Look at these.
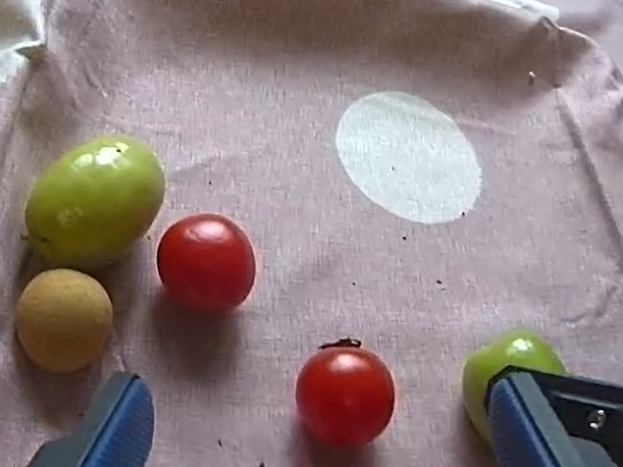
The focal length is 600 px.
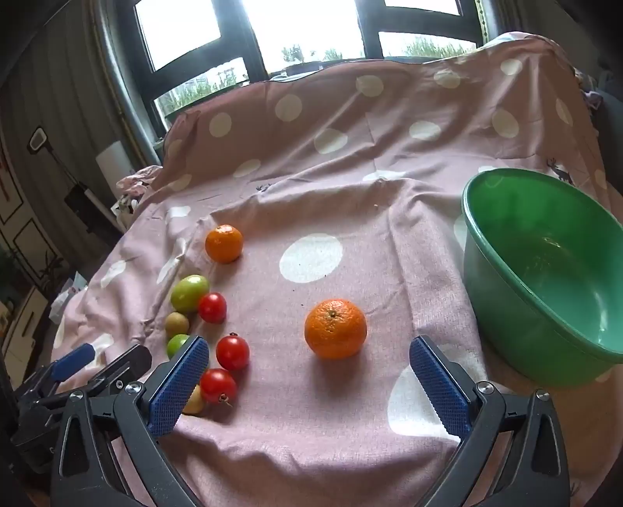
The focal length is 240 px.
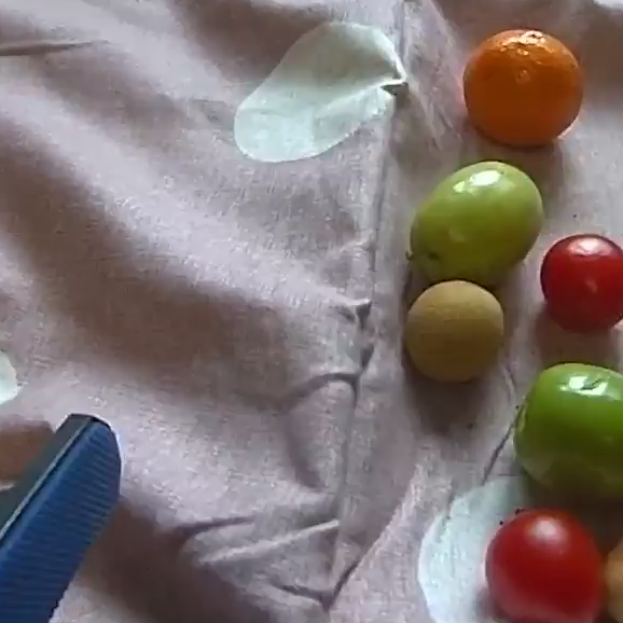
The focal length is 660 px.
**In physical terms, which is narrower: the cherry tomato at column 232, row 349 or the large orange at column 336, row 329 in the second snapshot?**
cherry tomato

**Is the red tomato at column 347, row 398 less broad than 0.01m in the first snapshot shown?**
Nope

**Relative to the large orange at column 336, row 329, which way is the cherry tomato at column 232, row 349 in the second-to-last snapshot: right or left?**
left

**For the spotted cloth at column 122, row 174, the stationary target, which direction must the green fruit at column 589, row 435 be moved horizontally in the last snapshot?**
left

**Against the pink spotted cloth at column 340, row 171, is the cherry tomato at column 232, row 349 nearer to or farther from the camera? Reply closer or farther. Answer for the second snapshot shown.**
closer

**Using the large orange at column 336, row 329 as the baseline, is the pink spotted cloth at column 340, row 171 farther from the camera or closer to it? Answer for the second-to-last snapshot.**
farther

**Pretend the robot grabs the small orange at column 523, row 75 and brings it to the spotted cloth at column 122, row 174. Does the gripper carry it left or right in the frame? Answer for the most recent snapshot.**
left

